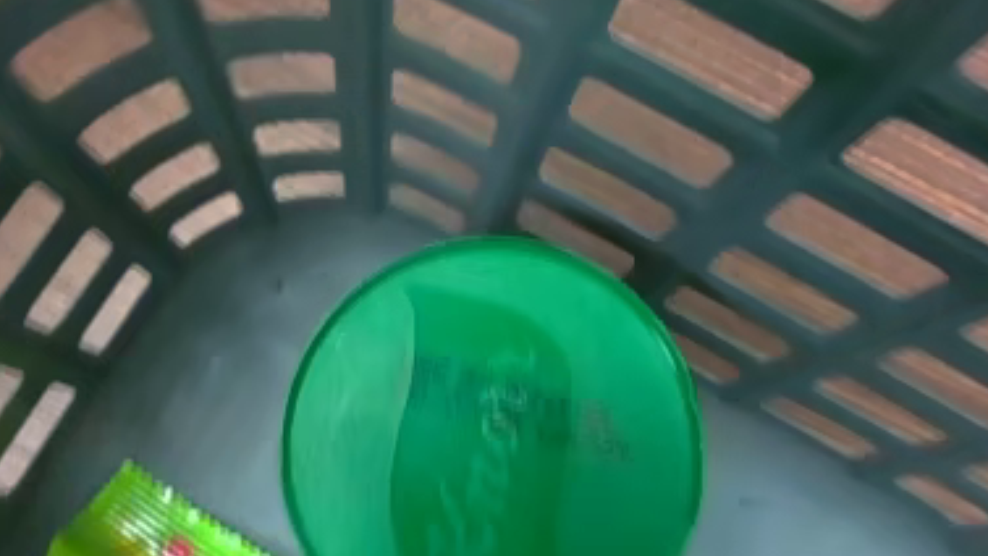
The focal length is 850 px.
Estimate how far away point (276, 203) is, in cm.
20.5
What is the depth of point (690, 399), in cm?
13.3
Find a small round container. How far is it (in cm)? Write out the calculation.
Pixel: (494, 431)
Endpoints: (284, 452), (701, 452)
Apparent size = 701 - 284 = 417 px
True size ~ 6.4 cm
Distance = focal length * true size / apparent size = 850 * 6.4 / 417 = 13.0 cm
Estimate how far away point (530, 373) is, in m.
0.133
